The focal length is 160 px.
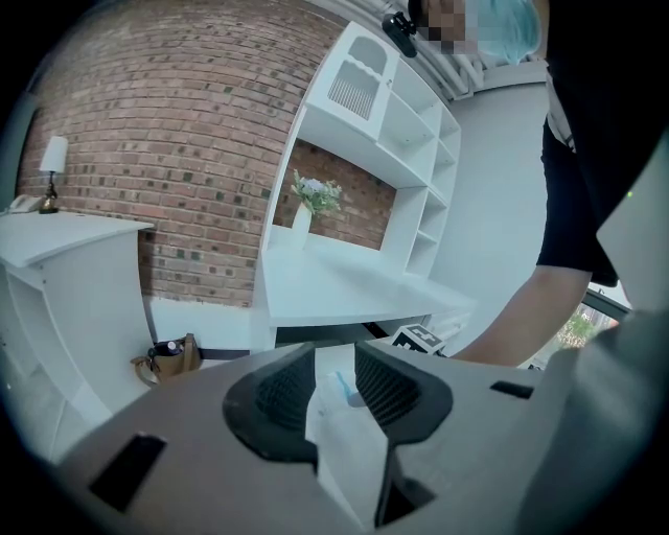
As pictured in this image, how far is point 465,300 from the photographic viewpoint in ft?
2.082

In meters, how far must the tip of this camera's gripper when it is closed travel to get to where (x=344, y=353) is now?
0.281

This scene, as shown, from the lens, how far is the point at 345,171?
82.9 centimetres

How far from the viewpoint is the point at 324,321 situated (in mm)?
215

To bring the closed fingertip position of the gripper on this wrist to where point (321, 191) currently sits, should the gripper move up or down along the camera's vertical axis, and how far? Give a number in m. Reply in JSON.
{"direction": "up", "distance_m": 0.347}

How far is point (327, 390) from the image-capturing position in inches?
10.79

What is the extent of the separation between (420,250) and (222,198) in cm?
121.8

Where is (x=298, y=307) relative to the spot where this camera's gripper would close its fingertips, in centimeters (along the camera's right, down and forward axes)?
(-6.1, 0.8, 10.8)

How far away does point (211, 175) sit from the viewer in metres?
0.549

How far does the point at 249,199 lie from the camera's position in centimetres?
66.4

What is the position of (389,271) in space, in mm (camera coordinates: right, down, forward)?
(286, 34, 811)

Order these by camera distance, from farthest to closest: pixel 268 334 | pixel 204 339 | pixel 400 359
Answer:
pixel 204 339 → pixel 268 334 → pixel 400 359

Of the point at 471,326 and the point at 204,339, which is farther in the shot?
the point at 471,326

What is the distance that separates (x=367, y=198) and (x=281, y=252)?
0.681m

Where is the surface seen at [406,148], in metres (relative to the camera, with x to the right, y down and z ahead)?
(0.462, -0.760, 0.845)

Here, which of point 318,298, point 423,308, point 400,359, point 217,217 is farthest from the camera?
point 217,217

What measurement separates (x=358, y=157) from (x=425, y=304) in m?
0.719

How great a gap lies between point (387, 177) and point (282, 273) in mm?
818

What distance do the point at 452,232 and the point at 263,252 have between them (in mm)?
1386

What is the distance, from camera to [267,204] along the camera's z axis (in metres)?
0.708

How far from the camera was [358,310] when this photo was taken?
0.261 m

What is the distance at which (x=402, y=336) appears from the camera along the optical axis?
22.0cm

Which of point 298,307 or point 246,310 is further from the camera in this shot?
point 246,310

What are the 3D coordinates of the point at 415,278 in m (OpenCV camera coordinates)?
(0.457, 0.078, 0.843)

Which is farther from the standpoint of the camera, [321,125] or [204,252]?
[204,252]

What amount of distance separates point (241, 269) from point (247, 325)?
1.137ft

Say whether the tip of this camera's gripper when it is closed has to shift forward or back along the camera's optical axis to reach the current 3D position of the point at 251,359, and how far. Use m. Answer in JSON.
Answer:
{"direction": "back", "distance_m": 0.033}
